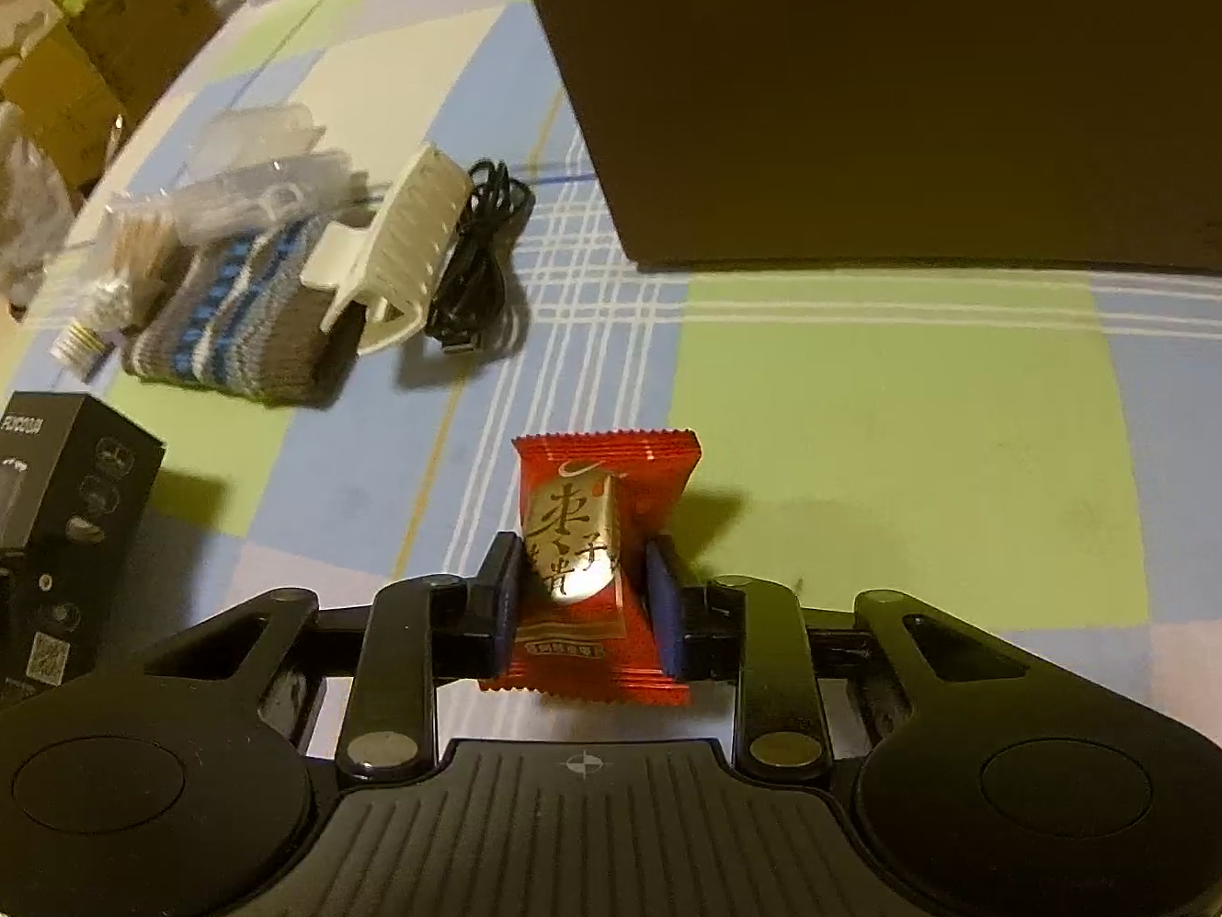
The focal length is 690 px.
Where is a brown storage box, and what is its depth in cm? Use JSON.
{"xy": [838, 17], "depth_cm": 14.2}
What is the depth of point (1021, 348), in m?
0.187
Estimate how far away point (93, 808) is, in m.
0.039
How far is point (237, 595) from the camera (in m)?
0.218
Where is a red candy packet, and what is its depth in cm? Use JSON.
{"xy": [592, 495], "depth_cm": 14.0}
